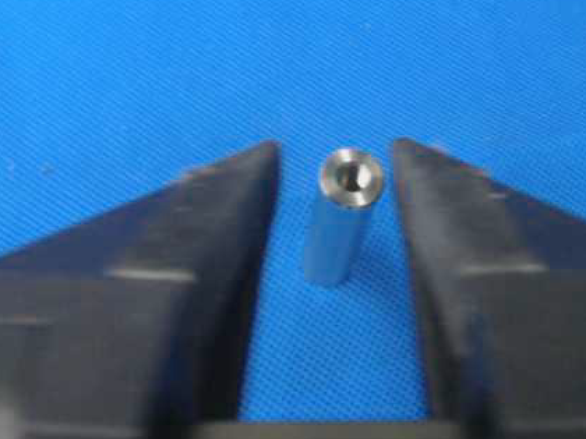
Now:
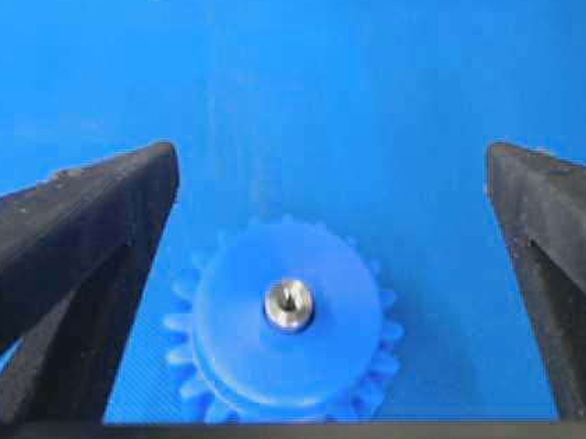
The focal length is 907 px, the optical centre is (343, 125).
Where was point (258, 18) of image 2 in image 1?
out of view
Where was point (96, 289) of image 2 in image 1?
on the gripper
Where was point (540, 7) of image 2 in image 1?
out of view
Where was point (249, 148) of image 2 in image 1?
out of view
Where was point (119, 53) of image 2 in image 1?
out of view
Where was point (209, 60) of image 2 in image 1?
out of view
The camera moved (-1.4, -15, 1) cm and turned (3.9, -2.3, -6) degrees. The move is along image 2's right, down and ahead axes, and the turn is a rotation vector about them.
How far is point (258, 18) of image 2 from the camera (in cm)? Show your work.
Match in image 1: out of view, so can't triangulate
Depth: about 34.8 cm
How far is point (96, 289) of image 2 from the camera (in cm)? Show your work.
Match in image 1: it moves with the camera, so can't triangulate
Depth: about 13.1 cm
